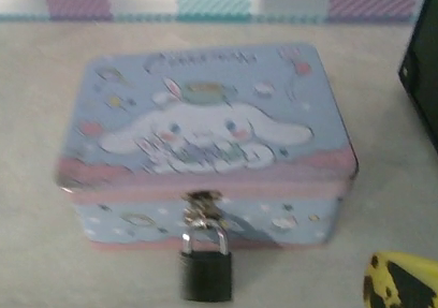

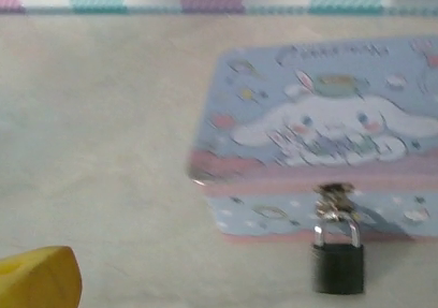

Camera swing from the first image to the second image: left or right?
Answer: left
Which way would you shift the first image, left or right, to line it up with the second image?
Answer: right
